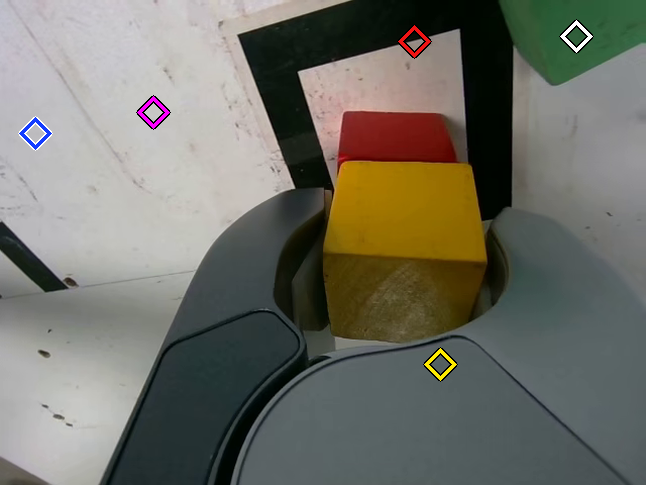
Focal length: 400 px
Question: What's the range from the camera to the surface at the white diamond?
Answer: 104 mm

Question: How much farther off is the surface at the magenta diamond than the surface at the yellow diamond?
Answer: 108 mm

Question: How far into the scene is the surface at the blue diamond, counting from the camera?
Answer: 181 mm

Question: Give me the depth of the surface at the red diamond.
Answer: 142 mm

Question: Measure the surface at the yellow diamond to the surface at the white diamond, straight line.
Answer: 99 mm

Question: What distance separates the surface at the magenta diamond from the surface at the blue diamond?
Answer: 62 mm

